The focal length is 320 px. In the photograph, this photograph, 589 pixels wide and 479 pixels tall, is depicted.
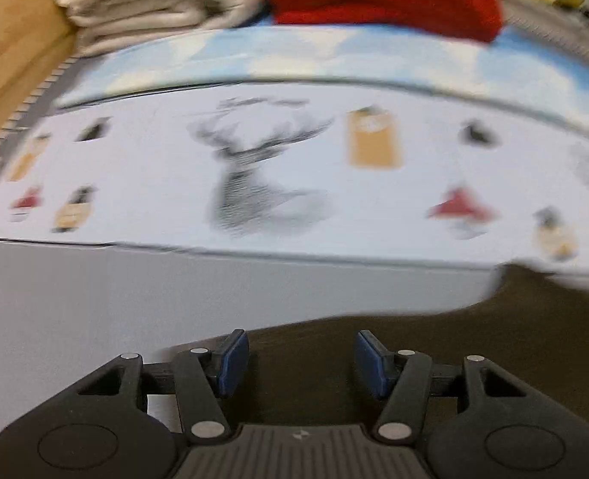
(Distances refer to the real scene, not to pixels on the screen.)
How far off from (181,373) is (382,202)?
11.69 inches

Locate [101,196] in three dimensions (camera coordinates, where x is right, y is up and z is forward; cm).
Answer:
(-26.5, 6.2, 37.8)

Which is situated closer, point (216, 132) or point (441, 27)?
point (216, 132)

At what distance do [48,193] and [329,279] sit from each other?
460 millimetres

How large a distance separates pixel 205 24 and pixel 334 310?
2.393 ft

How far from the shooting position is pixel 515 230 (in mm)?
306

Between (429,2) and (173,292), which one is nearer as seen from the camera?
(173,292)

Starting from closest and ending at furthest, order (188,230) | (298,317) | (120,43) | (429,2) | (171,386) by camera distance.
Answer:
1. (171,386)
2. (298,317)
3. (188,230)
4. (429,2)
5. (120,43)

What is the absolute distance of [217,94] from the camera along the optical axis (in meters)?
0.486

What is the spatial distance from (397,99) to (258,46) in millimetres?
312

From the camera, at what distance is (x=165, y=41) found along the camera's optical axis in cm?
64.4

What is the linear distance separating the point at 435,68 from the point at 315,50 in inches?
9.13

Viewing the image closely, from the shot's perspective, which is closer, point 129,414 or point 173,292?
point 129,414

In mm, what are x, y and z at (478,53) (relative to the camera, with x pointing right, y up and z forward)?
(405, 427, 535)

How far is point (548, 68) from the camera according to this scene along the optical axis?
0.519 m

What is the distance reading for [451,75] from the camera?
0.483m

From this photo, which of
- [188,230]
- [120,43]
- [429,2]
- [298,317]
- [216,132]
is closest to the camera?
[298,317]

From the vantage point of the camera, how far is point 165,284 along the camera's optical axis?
299 millimetres

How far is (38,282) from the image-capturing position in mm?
310

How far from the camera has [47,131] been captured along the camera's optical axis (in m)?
0.518

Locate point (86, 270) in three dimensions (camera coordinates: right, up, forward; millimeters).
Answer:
(-246, -32, 315)

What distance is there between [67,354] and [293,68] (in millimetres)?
541

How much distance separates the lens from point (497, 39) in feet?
1.931
